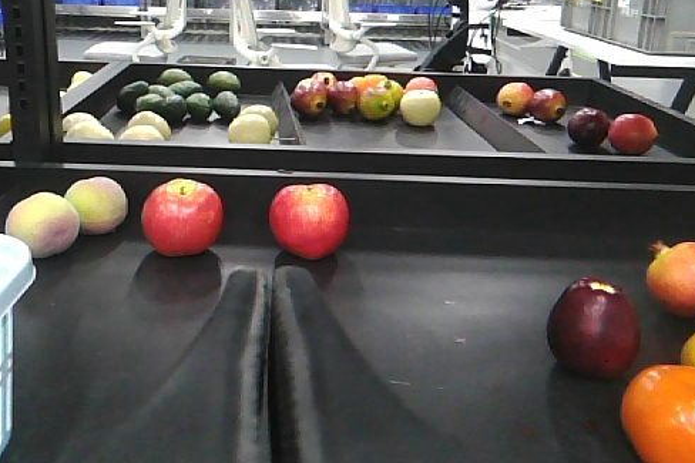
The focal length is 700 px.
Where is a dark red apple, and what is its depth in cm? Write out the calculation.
Pixel: (593, 322)
Edges: (575, 370), (617, 286)
Apparent span = sqrt((617 - 575)**2 + (370 - 286)**2) = 94 px
Real span ~ 8.1 cm
Distance from the camera = focal length * real span / apparent span = 700 * 8.1 / 94 = 60.3 cm
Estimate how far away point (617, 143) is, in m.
1.278
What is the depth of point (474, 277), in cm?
81.2
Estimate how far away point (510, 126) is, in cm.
130.2
